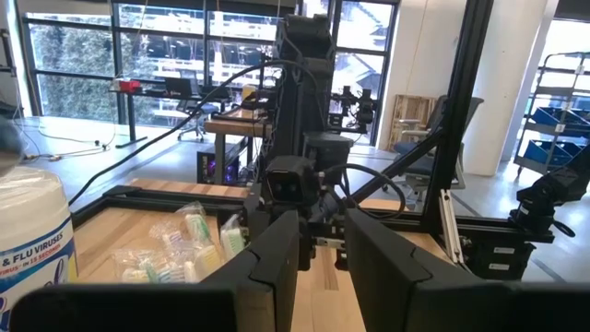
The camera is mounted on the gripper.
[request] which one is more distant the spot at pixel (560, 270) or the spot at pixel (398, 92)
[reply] the spot at pixel (398, 92)
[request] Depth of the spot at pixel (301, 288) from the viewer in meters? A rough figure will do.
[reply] 0.5 m
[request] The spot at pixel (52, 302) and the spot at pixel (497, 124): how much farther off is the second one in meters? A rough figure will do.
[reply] 3.7 m
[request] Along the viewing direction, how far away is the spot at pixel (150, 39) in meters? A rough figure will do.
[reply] 4.3 m
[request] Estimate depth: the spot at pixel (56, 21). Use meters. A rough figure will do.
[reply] 4.3 m
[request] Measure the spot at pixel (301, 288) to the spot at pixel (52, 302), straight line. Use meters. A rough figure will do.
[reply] 0.5 m
